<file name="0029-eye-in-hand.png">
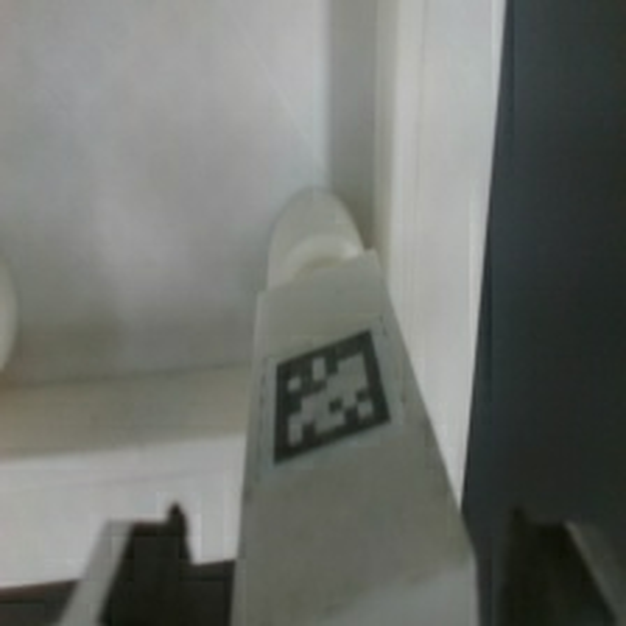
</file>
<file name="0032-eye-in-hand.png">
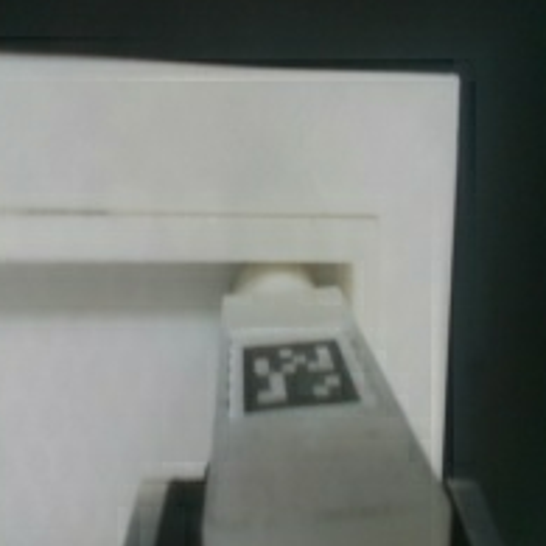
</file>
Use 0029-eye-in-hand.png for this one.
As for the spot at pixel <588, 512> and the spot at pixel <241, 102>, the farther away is the spot at pixel <588, 512>.
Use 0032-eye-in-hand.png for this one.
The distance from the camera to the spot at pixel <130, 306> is 6 in.
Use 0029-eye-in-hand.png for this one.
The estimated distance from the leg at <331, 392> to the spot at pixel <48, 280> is 4 in.
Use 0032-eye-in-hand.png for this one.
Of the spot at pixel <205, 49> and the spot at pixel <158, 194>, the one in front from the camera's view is the spot at pixel <158, 194>.
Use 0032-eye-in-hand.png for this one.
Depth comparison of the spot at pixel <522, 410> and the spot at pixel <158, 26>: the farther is the spot at pixel <522, 410>.
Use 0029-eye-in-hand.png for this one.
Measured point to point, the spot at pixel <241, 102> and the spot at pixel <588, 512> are 7 in apart.
